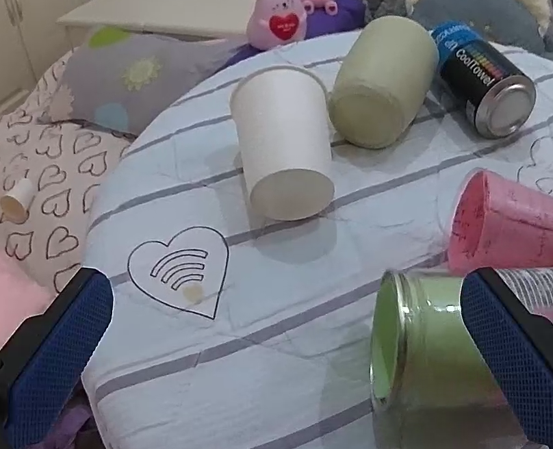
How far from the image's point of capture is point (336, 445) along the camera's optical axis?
17.6 centimetres

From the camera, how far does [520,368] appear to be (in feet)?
0.25

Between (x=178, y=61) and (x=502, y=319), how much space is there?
42.16 inches

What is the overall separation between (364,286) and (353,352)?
0.04 m

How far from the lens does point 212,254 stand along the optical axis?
25.6 centimetres

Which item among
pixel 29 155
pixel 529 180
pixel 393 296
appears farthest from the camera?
pixel 29 155

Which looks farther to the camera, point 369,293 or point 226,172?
point 226,172

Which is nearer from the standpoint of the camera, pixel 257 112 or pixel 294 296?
pixel 294 296

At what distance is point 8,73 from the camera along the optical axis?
149.6 centimetres

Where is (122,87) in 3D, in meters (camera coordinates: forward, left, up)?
(1.034, 0.417, 0.353)

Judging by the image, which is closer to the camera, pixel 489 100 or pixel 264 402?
pixel 264 402

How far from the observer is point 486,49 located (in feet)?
1.01

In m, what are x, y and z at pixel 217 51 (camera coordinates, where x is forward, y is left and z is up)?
(0.992, 0.150, 0.431)

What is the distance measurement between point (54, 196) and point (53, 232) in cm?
11.9

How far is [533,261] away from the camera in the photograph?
0.18 meters

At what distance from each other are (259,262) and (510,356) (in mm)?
181

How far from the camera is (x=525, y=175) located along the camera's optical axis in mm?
287

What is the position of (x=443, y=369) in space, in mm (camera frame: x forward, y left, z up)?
(146, -62, -58)

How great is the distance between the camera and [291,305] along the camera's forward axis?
0.23 metres

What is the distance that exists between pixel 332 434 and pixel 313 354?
4.5cm

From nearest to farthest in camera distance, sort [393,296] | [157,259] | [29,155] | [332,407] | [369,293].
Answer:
[393,296] → [332,407] → [369,293] → [157,259] → [29,155]

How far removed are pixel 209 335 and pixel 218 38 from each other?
41.72 inches

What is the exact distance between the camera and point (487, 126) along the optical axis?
0.31 metres
